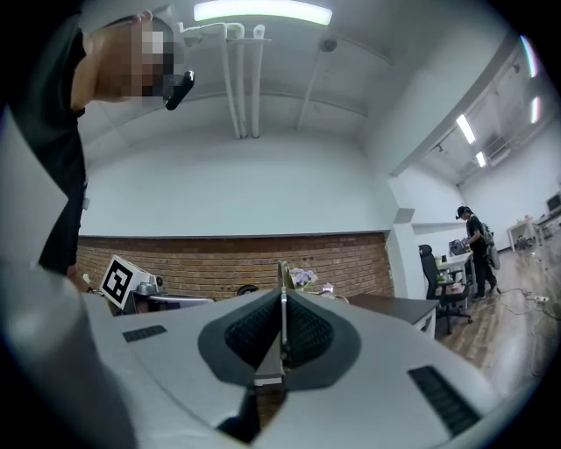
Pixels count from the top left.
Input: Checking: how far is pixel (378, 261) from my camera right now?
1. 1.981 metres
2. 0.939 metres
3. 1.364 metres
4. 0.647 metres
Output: 3.
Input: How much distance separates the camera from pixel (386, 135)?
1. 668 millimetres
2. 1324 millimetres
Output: 2.
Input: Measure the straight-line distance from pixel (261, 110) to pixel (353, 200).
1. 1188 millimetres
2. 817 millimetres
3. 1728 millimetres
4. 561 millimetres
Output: 3.
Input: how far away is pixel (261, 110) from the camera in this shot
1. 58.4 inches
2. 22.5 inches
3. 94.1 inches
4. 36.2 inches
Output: 1.
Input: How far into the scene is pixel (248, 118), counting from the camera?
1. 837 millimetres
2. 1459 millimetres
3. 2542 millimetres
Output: 2.
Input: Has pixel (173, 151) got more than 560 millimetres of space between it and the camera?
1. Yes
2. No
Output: 1.
